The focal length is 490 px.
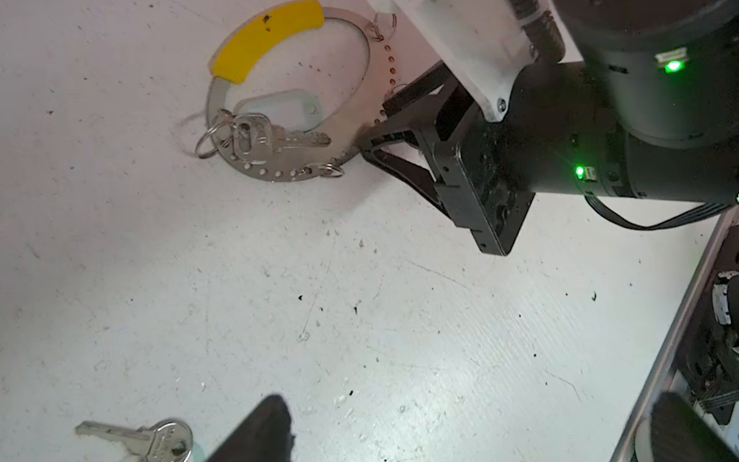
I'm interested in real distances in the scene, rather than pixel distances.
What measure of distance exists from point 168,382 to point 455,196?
0.15m

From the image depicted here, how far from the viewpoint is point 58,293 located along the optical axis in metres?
0.24

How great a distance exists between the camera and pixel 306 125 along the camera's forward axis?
29.9cm

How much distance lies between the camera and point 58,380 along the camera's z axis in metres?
0.24

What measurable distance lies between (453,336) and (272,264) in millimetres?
116

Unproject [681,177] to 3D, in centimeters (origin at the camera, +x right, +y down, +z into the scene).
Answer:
(11.5, -1.7, 16.3)

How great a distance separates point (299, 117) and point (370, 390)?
0.486 feet

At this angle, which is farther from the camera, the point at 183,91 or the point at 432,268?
the point at 432,268

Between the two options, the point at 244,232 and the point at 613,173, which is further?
the point at 244,232

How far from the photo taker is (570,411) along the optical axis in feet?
1.11

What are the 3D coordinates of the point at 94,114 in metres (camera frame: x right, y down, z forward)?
(-0.126, -0.054, 0.258)

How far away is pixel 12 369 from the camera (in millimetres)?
232

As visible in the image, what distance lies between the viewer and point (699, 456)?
7.4cm

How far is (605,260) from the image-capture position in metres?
0.38

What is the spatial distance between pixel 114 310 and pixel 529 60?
0.679 feet

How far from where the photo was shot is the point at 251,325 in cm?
26.8

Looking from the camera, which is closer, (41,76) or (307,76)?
(41,76)
